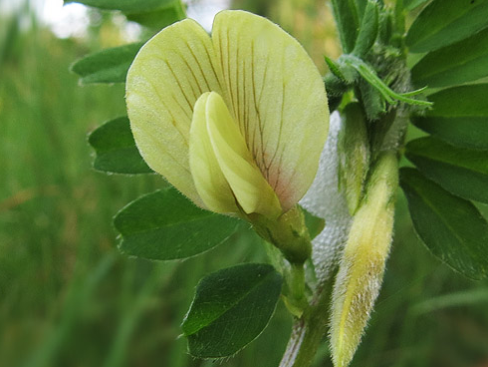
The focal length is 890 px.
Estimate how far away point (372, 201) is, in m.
0.10
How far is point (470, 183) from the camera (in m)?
0.13
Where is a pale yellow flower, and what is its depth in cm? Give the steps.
Pixel: (230, 115)
Edges: (160, 33), (300, 198)
Span in the image = sqrt((300 - 160)^2 + (198 - 33)^2) = 216 px
Real span ≈ 2.4 cm
Depth = focal length * real span / span in the image = 890 * 2.4 / 216 = 9.9 cm
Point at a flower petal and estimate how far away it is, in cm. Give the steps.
Pixel: (273, 99)
Edges: (241, 11), (305, 192)
Span in the image = sqrt((305 - 241)^2 + (192 - 11)^2) = 192 px
Real span ≈ 2.2 cm
Depth = focal length * real span / span in the image = 890 * 2.2 / 192 = 10.2 cm
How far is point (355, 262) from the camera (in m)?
0.10
